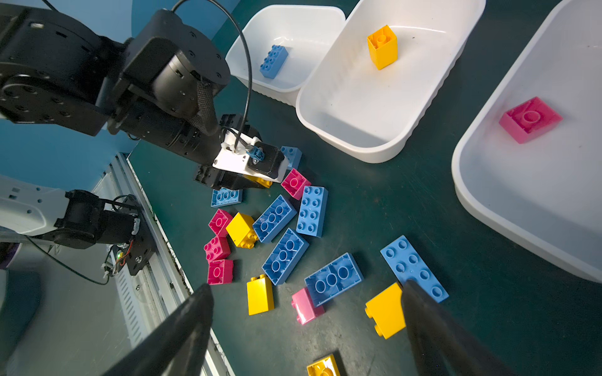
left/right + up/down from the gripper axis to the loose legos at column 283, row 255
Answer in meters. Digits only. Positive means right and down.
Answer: [-0.024, 0.138]
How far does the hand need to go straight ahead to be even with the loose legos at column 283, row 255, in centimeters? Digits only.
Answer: 15.0
